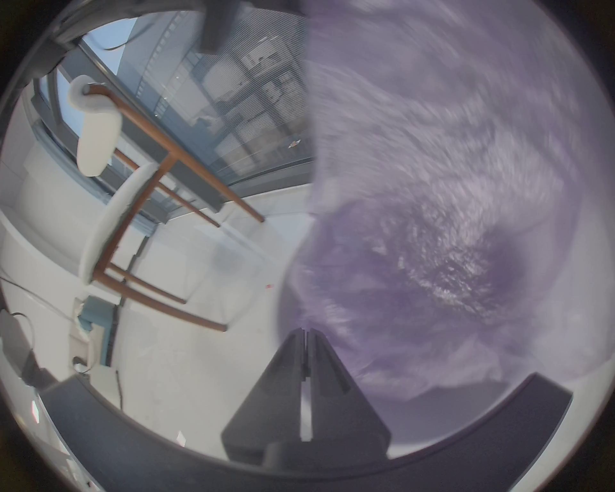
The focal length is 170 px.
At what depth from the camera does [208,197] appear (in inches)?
34.68
